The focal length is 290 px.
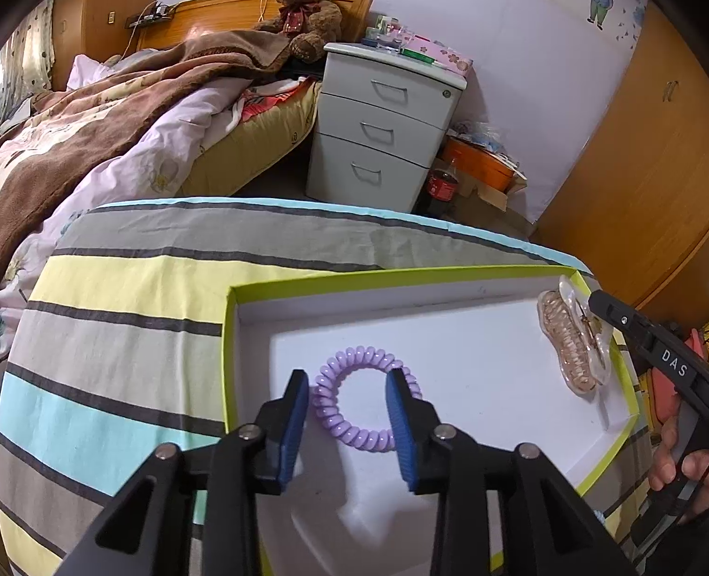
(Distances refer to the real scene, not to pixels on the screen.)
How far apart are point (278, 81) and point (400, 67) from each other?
14.01 inches

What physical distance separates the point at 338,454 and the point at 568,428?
0.545ft

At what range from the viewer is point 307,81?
716 millimetres

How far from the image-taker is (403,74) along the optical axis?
1.981ft

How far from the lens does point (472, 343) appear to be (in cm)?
16.6

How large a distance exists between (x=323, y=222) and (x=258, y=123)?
1.880 feet

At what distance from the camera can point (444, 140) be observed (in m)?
0.940

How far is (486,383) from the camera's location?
151 millimetres

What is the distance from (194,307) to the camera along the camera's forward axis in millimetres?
142

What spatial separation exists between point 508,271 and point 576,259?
0.705ft

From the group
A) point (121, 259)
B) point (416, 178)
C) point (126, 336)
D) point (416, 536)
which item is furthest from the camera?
point (416, 178)

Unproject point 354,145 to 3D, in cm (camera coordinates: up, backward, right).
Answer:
(44.6, -81.6, 0.3)

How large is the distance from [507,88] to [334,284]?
4.116 ft

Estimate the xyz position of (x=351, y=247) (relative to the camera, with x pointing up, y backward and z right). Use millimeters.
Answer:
(28, -195, -2)

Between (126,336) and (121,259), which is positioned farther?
(121,259)

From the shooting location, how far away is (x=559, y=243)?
0.927 meters

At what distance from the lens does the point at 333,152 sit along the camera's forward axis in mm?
851

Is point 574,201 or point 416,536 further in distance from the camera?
point 574,201

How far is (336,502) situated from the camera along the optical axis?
0.323 feet

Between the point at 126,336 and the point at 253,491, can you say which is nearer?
the point at 253,491

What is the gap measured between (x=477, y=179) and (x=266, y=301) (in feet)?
3.515

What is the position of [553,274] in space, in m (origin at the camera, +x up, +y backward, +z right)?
(0.014, -0.199, 0.168)

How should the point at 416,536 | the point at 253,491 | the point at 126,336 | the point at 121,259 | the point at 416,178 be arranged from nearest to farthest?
1. the point at 253,491
2. the point at 416,536
3. the point at 126,336
4. the point at 121,259
5. the point at 416,178
